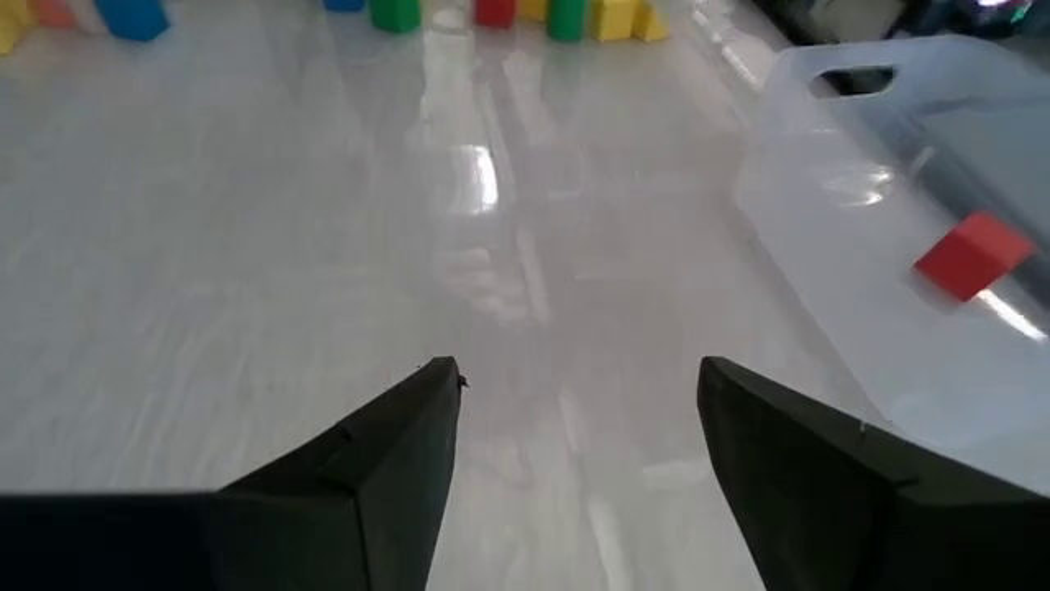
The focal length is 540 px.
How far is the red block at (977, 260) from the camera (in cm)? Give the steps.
Actual span ≈ 3.0 cm
Endpoints: (952, 232), (994, 279)
Span in the image = √((994 − 952)² + (279 − 232)²) = 63 px
Depth = focal length × actual span / span in the image = 540 × 3.0 / 63 = 25.7 cm
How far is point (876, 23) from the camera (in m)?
2.388
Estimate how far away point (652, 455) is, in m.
0.226
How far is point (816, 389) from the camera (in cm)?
25.0
